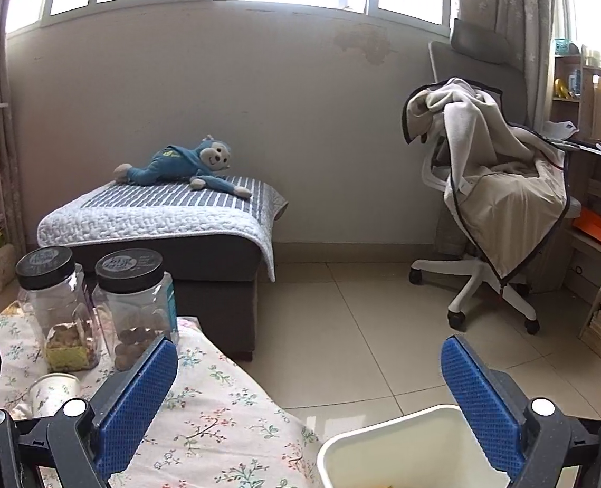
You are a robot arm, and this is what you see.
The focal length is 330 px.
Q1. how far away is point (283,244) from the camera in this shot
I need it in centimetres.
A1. About 133.8 centimetres.

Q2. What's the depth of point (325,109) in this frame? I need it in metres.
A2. About 1.168 metres.

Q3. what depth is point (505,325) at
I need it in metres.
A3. About 0.975 metres.

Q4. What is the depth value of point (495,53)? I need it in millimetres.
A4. About 1030 millimetres.

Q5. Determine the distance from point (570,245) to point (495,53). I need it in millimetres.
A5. About 948 millimetres.

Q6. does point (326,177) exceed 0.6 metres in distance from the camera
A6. Yes.

